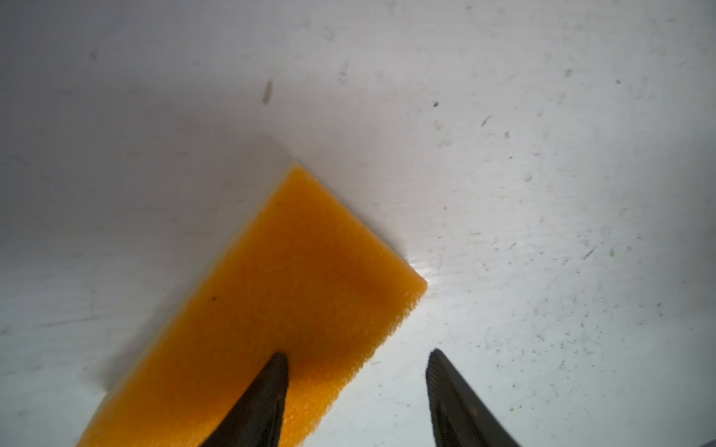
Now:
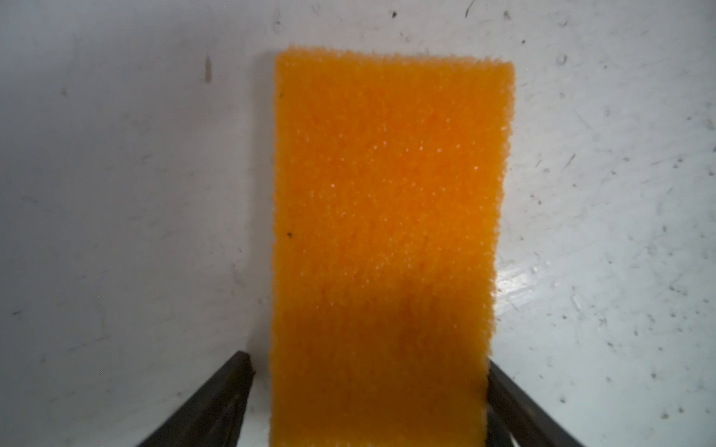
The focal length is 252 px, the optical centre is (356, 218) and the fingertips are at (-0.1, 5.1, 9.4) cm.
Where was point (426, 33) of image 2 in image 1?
[453, 128]
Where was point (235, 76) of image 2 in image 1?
[292, 107]
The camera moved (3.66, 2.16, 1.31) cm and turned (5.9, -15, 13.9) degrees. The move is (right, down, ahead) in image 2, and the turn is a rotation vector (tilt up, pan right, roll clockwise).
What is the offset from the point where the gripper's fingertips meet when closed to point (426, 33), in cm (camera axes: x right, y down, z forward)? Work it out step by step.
Same point in image 1: (453, 128)
Lens distortion: small
Corrected for the turn = (453, 128) rotated by (-5.9, 15, -13.9) degrees = (507, 115)
Disparity in y = 115 - 33 = 82 px
Pixels from centre = 115 - 218 = -103 px
Depth = (focal length * move down - pixels from centre * move ahead) / disparity = (252 * 2.16 - (-103) * 1.31) / 82 = (544.32 - (-134.93)) / 82 = 679.25 / 82 = 8.3 cm
Right of the camera ≈ 2.3 cm
Down from the camera ≈ -5.7 cm
From the fingertips = (right, down, depth) - fingertips = (2.3, -5.7, 8.3) - (-0.1, 5.1, 9.4) = (2.4, -10.8, -1.1) cm
Would closing now pinch that exact spot? no
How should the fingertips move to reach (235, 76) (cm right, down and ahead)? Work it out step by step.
Same point in image 1: (292, 107)
Lens distortion: small
Corrected for the turn = (292, 107) rotated by (-5.9, 15, -13.9) degrees = (340, 150)
Disparity in x = 340 - 235 = 105 px
Pixels from centre = 340 - 356 = -16 px
Depth = (focal length * move right - pixels from centre * move ahead) / disparity = (252 * 3.66 - (-16) * 1.31) / 105 = (922.32 - (-20.96)) / 105 = 943.28 / 105 = 9.0 cm
Right of the camera ≈ -4.3 cm
Down from the camera ≈ -4.7 cm
From the fingertips = (right, down, depth) - fingertips = (-4.3, -4.7, 9.0) - (-0.1, 5.1, 9.4) = (-4.2, -9.8, -0.4) cm
Would closing now pinch that exact spot? no
